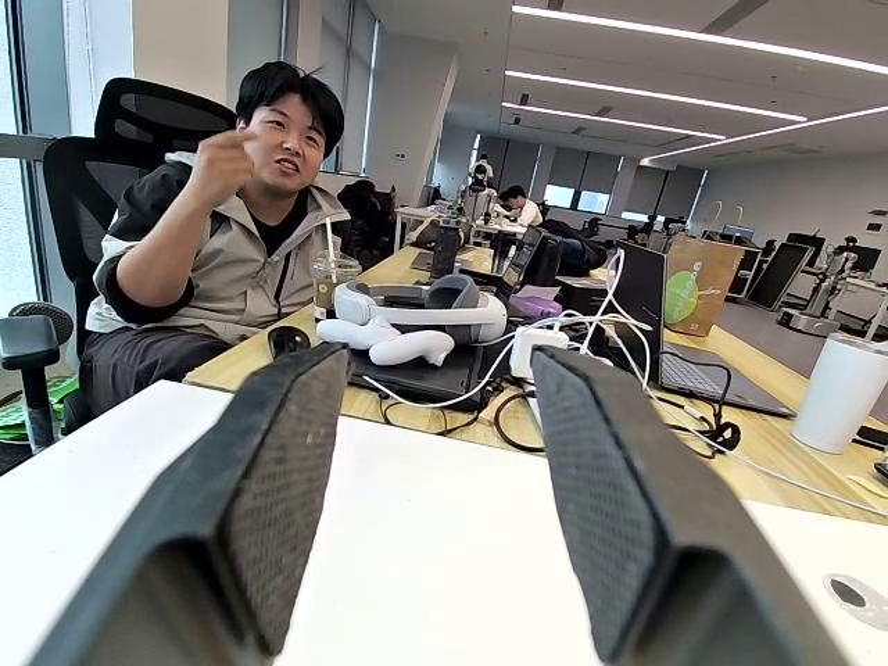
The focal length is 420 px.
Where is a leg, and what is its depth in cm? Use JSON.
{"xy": [128, 360], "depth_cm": 77.2}
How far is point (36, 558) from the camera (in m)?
0.297
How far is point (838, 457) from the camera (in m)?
0.650
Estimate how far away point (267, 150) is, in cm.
84.9
